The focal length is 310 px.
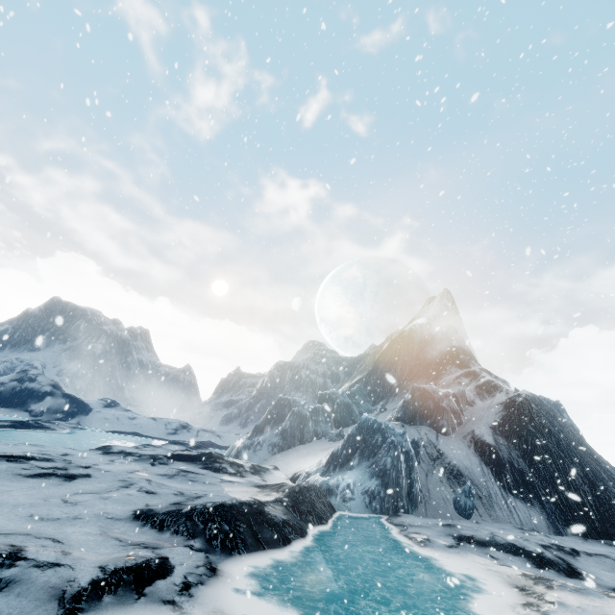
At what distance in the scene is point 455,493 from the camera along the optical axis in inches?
837

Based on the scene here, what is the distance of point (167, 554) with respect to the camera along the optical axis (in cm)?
792

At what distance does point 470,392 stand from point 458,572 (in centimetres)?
2621

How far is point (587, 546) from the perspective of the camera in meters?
17.9

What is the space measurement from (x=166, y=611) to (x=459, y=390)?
3304cm

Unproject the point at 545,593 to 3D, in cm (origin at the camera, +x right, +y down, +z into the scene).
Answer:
(757, 910, 979)

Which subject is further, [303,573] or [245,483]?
[245,483]

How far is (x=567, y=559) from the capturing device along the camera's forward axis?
14.1m

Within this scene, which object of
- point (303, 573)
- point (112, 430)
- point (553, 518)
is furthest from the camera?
point (112, 430)

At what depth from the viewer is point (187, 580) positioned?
7.09m

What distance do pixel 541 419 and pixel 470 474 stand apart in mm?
9446

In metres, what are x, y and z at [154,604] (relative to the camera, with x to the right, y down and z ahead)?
(-3.06, 5.93, 6.13)

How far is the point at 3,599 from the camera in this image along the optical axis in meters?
5.34

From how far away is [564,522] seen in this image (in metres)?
20.1

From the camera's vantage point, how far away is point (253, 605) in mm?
6992

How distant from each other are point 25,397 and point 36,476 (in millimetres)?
43131

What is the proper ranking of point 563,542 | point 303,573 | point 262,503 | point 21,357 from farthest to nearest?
point 21,357, point 563,542, point 262,503, point 303,573

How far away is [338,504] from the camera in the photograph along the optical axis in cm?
1809

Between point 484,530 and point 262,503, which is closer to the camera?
point 262,503

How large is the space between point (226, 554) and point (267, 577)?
133 cm

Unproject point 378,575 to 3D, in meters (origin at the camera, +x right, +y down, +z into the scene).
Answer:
(2.39, 9.06, 10.41)

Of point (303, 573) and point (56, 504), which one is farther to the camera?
point (56, 504)

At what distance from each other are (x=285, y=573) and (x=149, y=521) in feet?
15.3
